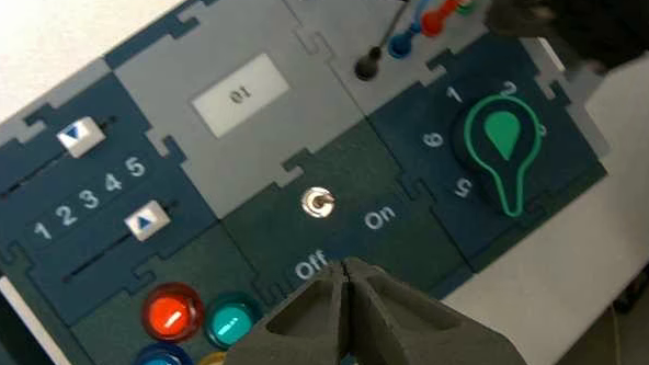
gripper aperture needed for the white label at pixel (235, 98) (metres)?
around 0.025 m

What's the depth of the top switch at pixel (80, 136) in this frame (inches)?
around 9.5 in

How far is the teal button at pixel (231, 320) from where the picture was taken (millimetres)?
around 254 mm

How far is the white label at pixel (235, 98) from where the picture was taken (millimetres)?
around 263 mm

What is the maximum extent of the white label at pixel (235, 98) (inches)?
around 1.9 in

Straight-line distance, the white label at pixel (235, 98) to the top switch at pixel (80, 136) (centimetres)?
around 8.2 cm

